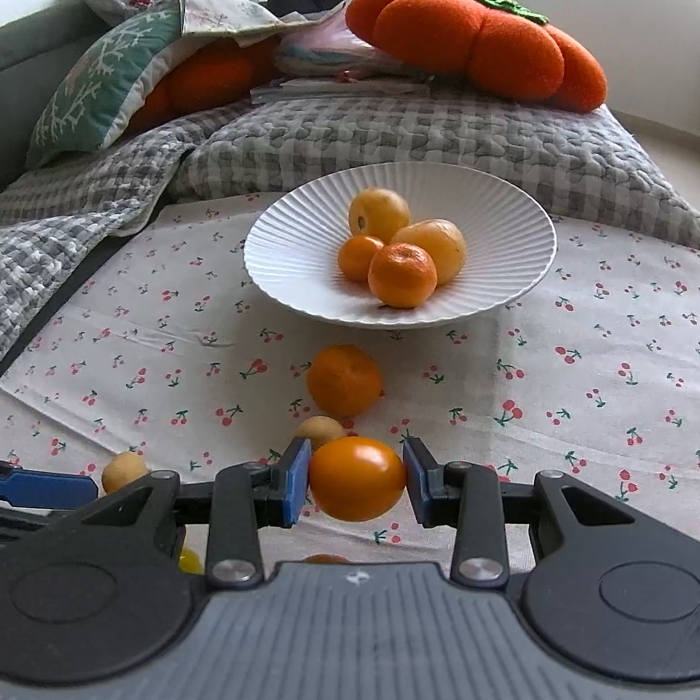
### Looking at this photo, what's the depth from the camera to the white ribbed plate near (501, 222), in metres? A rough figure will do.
Roughly 0.29 metres.

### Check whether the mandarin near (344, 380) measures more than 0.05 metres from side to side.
No.

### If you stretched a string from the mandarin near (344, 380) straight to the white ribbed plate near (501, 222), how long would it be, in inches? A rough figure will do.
Roughly 7 inches.

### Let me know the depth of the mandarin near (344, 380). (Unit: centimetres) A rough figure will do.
Roughly 21 centimetres.

